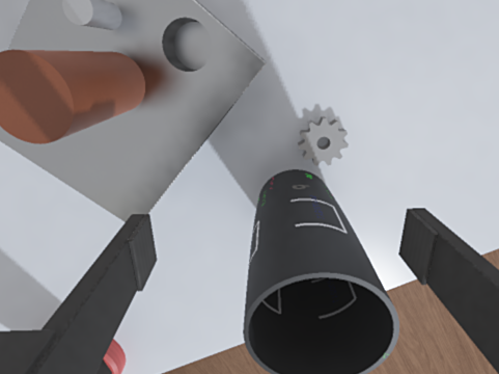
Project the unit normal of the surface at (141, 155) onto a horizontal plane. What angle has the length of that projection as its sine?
0°.

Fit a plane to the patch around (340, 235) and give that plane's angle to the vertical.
1°.

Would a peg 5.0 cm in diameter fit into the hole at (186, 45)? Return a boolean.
False

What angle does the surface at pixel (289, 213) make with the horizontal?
89°.

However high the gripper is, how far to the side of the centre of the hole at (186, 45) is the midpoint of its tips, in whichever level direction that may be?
9.0 cm.

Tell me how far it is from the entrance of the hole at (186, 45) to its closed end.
2.2 cm.

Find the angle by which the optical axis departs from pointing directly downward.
25°.

